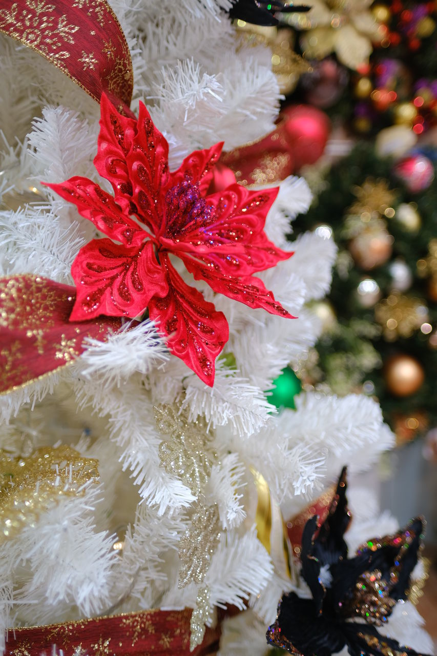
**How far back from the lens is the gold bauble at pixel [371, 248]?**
831 millimetres

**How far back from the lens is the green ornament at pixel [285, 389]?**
548 millimetres

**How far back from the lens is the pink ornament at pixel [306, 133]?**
768 millimetres

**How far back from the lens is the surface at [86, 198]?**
364 millimetres

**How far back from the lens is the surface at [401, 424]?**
930 millimetres

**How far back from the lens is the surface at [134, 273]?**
375 millimetres

